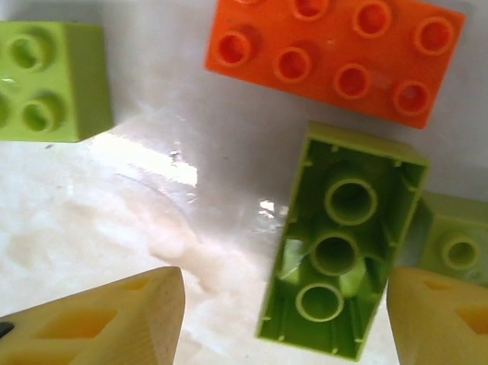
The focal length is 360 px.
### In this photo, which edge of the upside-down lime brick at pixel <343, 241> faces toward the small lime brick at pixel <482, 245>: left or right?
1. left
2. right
2

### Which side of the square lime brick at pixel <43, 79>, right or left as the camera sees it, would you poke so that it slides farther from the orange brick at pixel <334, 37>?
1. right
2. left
1

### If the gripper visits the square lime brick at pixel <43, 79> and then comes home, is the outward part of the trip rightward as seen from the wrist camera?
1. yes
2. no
2

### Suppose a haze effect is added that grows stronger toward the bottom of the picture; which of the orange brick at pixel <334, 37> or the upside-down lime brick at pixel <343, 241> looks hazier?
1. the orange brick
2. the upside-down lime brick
2

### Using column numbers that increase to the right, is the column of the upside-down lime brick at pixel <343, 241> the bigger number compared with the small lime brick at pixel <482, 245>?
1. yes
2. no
2

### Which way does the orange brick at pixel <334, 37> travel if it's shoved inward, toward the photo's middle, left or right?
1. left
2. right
1

